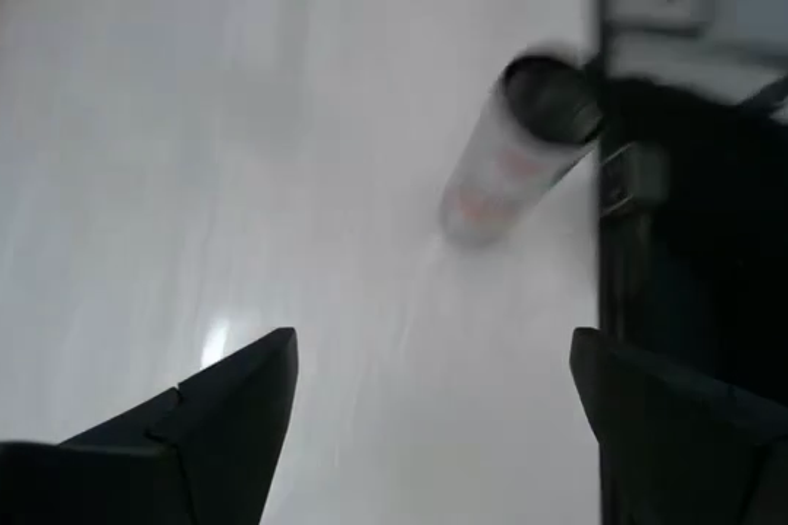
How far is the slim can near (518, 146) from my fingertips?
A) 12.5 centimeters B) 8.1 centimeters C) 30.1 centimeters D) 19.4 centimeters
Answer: A
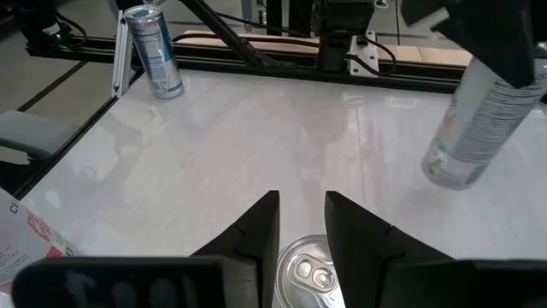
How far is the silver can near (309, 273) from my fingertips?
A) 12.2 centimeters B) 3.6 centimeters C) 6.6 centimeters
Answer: C
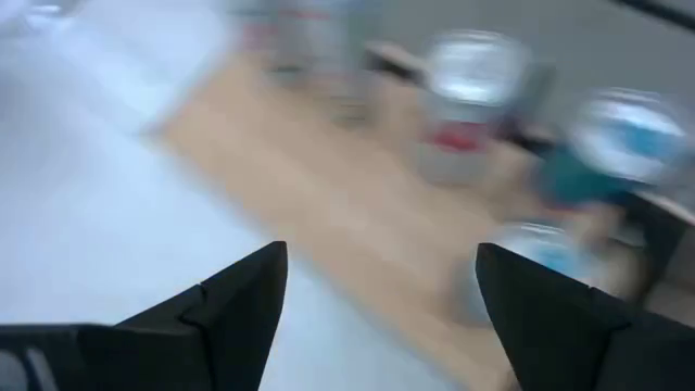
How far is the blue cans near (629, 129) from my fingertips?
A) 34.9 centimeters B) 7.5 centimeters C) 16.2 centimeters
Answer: C
